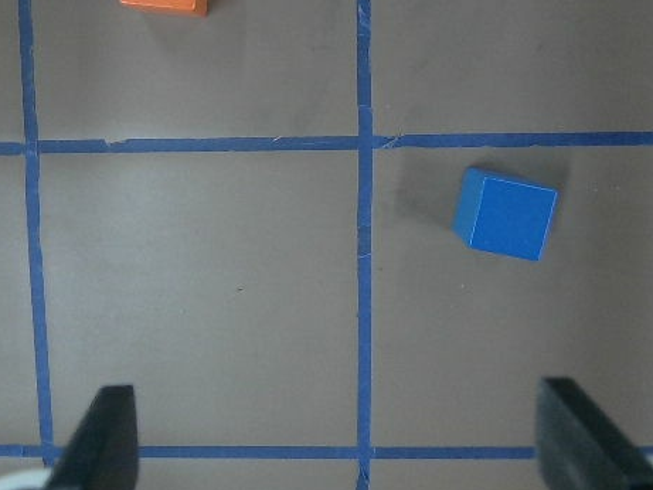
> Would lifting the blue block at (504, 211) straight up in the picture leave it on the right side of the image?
yes
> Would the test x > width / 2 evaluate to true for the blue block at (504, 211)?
yes
